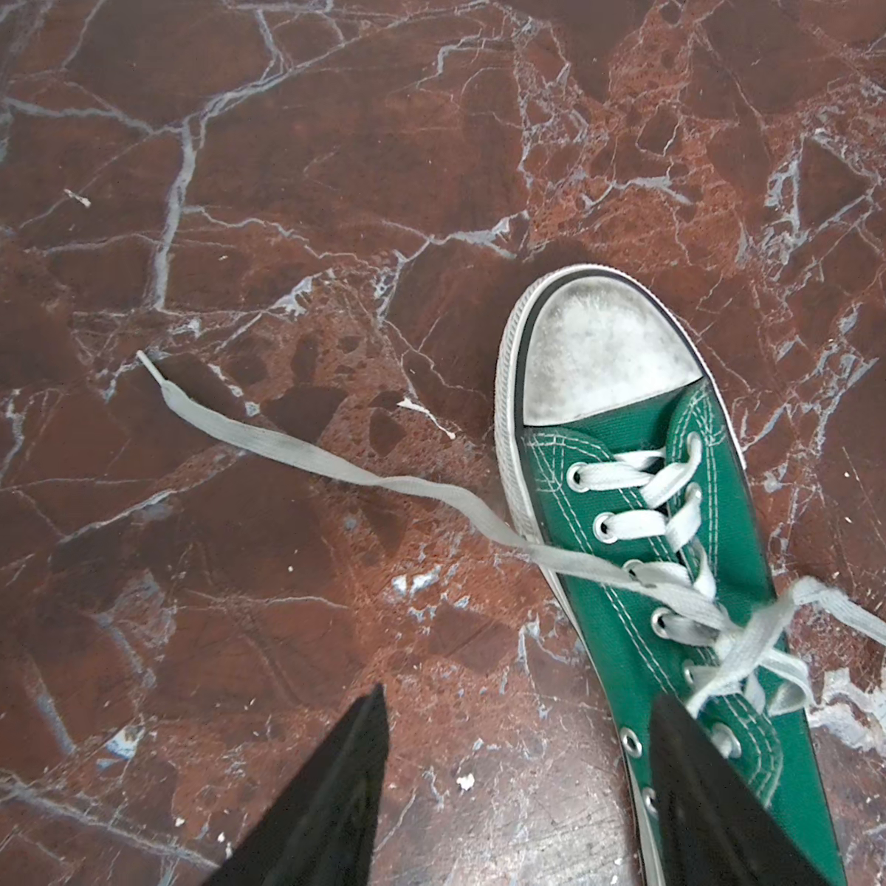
Lining the jaws up with the sneaker seen at (616, 441) requires a translation of 1.4 inches right and 0.4 inches up.
I need to move sideways to line up with the white rubber toe cap seen at (610, 355), and the move is 1.4 inches right.
Along the gripper's pointing direction, the white rubber toe cap seen at (610, 355) lies ahead of the fingertips by 4.3 inches.
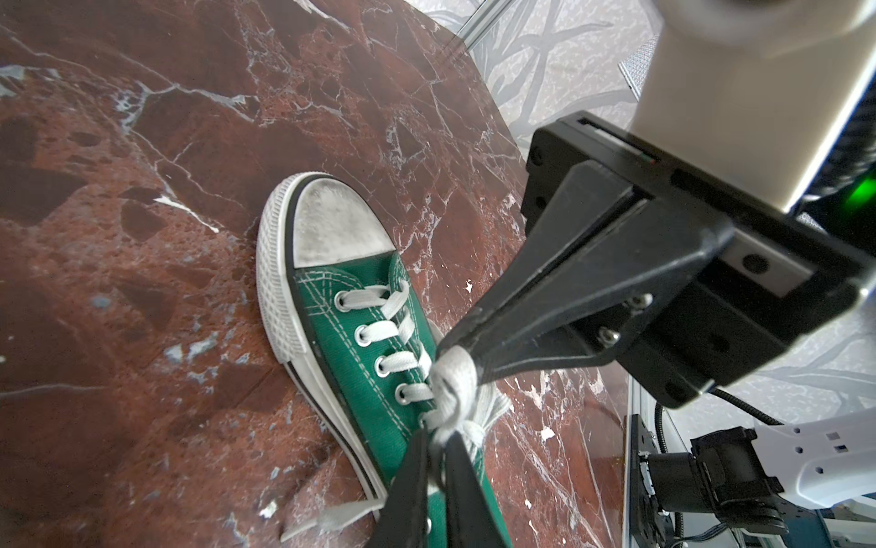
I need to move sideways to line up with the green sneaker seen at (351, 339), and the move is 1.5 inches left.
Along the gripper's pointing direction, the green sneaker seen at (351, 339) lies ahead of the fingertips by 2.2 inches.
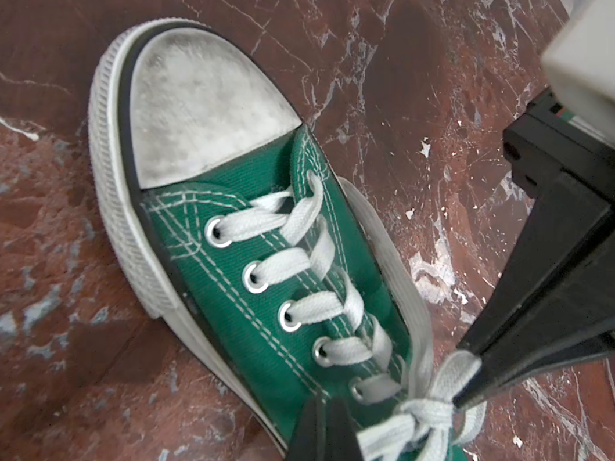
I need to move sideways to line up with the green sneaker seen at (255, 251), and the move is 0.8 inches left.
Along the gripper's pointing direction, the scuffed greyish rubber toe cap seen at (209, 110) lies ahead of the fingertips by 2.7 inches.
